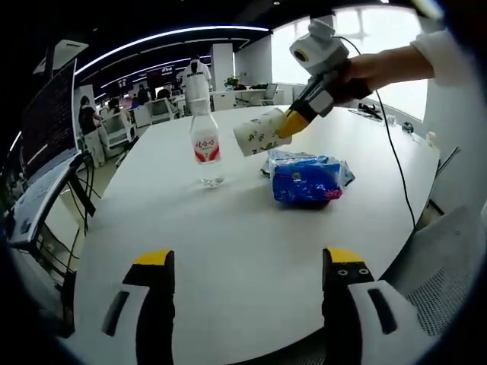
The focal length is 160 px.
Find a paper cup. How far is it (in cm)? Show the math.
Pixel: (257, 134)
Edge pixels: (236, 140), (280, 126)
Size in the image = √((280 - 236)² + (140 - 126)²) = 46 px
True size ≈ 7.0 cm
Distance from the camera = focal length · true size / size in the image = 160 · 7.0 / 46 = 24.3 cm
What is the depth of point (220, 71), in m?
4.709
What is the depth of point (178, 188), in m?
0.331
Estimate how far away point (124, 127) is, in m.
1.869
